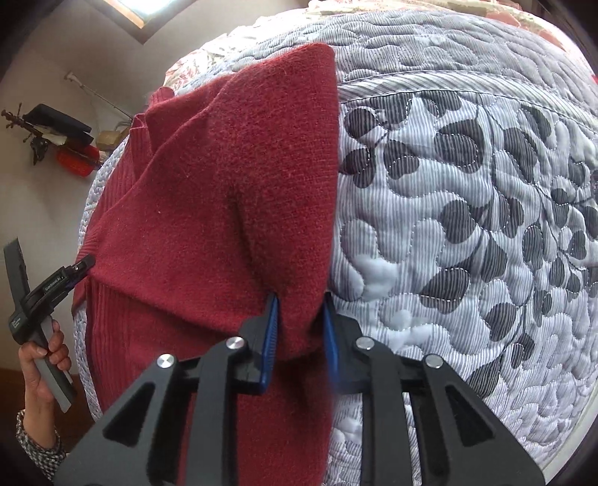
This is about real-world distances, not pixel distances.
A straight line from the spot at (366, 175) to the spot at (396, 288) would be 0.056 m long.
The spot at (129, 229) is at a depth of 0.192 m.
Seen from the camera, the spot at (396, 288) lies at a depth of 0.100 m.
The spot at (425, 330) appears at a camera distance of 0.095 m.
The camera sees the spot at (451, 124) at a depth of 0.082 m.
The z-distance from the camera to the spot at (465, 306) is 0.086 m.
